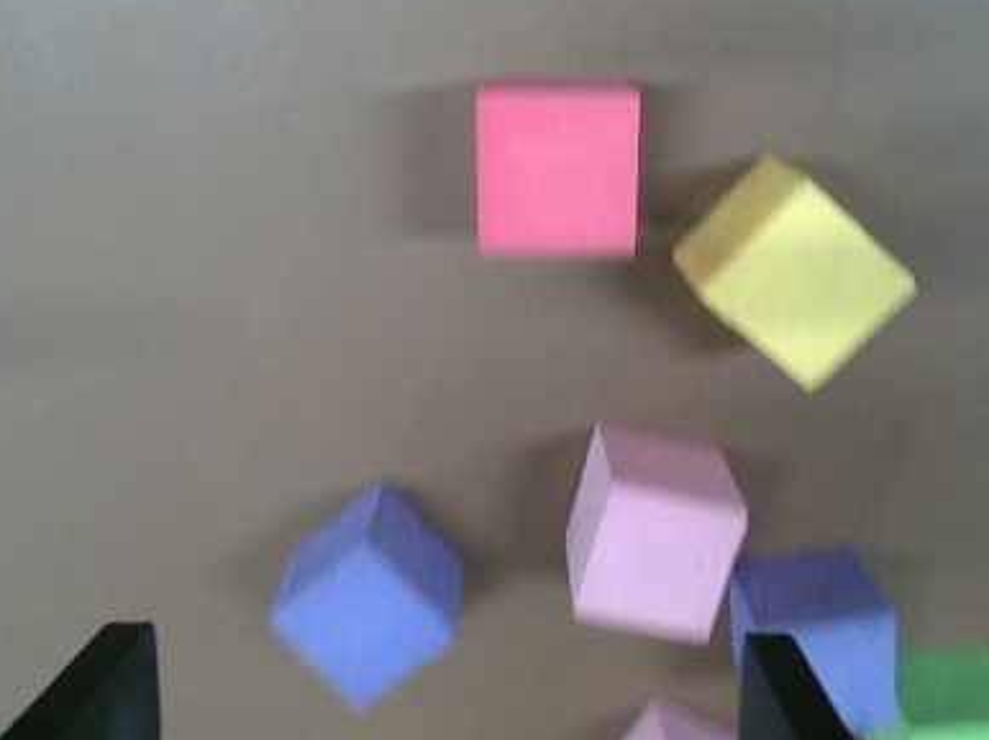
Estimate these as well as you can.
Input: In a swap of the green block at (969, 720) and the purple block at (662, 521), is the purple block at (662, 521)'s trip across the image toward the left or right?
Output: Right.
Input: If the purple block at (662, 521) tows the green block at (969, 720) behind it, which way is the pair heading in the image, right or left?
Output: Left.
